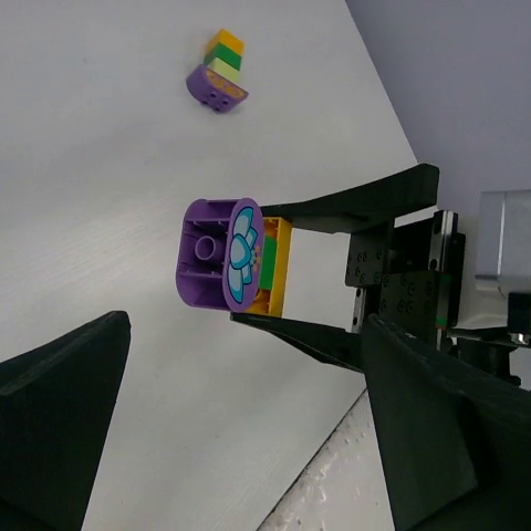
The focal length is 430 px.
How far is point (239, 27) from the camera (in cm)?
53.3
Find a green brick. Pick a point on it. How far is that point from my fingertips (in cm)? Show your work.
Where the fingertips would meet: pixel (241, 321), depth ≈ 14.9 cm
Green brick: pixel (221, 52), depth ≈ 46.7 cm
Forward = object depth − fingertip depth = 46.7 − 14.9 = 31.8 cm
Right of the fingertips ≈ -3.3 cm
Down from the fingertips ≈ -25.6 cm
Distance = √(forward² + right² + down²) = √(31.8² + (-3.3)² + (-25.6)²) = 41.0 cm
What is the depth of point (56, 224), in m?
0.363
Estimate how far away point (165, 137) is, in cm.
44.2
